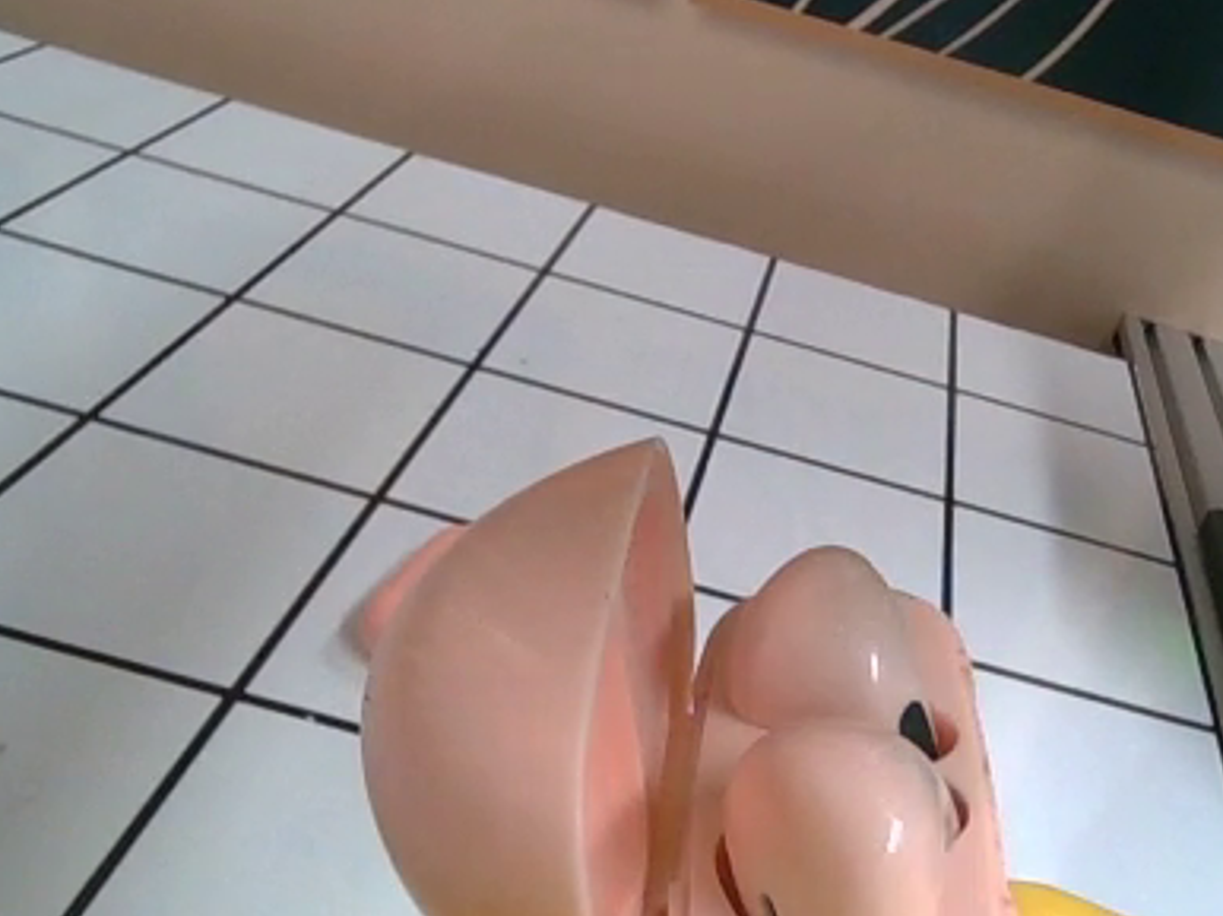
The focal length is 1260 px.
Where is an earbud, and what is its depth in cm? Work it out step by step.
Position in the image: (841, 816)
Endpoints: (724, 846), (938, 887)
Size in pixels = sqrt((938 - 724)^2 + (887 - 846)^2) = 218 px
Physical size: about 1.2 cm
Depth = focal length * physical size / size in pixels = 1260 * 1.2 / 218 = 6.9 cm
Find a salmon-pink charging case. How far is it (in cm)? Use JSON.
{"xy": [549, 743], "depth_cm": 6.4}
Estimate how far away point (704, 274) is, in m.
0.631
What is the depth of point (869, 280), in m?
0.739
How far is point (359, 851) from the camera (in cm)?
30.9
